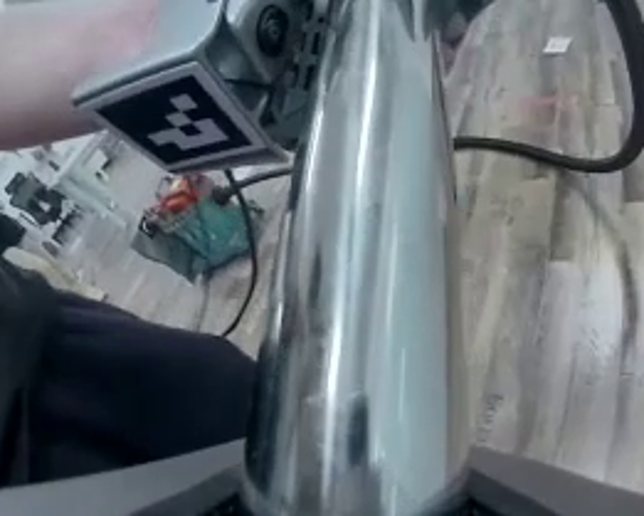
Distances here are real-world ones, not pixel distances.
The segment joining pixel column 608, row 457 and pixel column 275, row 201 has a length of 162 centimeters.
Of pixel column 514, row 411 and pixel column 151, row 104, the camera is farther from pixel column 514, row 411.
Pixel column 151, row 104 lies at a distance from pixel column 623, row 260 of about 99 centimeters.
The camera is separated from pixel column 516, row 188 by 104 centimeters.
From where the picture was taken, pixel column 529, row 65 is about 131 centimeters away.
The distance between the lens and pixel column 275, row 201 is 181 centimeters.
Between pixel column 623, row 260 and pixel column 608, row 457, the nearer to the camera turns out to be pixel column 608, row 457.
